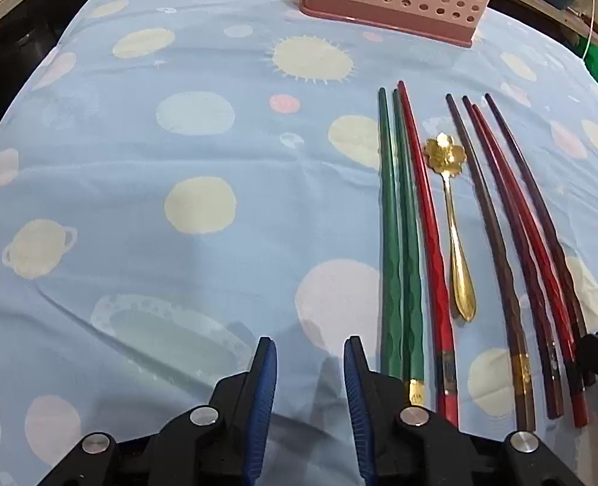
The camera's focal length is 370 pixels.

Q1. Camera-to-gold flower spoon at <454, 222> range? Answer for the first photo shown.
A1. The gold flower spoon at <454, 222> sits about 7.4 inches away.

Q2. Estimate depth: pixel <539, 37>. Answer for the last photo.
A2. Estimated at 16.7 inches.

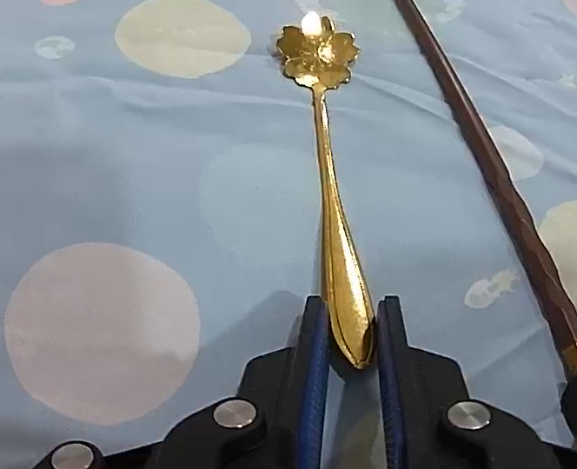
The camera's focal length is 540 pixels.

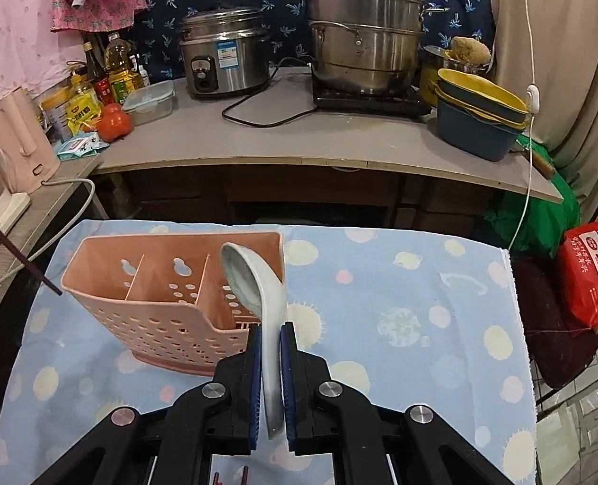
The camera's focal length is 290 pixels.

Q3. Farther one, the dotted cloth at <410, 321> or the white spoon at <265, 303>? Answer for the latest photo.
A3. The dotted cloth, I'd say.

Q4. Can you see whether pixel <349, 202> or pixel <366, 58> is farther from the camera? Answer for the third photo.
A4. Pixel <349, 202> is more distant.

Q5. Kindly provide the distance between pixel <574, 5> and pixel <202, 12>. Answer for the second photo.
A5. 7.5 inches

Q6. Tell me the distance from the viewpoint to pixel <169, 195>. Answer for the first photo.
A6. That's 6.8 inches.

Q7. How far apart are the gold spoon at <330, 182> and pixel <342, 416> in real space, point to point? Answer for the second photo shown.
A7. Around 2.6 inches.

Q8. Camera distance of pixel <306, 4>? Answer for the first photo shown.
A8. Estimated at 11.7 inches.

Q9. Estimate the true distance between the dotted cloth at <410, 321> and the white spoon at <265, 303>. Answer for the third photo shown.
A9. 9.8 inches

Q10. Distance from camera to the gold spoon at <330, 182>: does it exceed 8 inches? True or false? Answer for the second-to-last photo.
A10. False

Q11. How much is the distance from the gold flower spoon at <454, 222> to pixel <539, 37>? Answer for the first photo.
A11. Just about 19.6 inches.

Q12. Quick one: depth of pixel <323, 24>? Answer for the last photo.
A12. Depth: 20.1 inches.

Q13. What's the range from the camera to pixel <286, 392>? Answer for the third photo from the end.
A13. I'd say 5.3 inches.

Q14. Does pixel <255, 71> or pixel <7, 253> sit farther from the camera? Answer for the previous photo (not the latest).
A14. That would be pixel <255, 71>.

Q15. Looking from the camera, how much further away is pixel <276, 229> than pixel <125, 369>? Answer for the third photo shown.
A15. 5.8 inches, approximately.

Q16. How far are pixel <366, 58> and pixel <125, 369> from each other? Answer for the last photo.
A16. Somewhere around 27.6 inches.

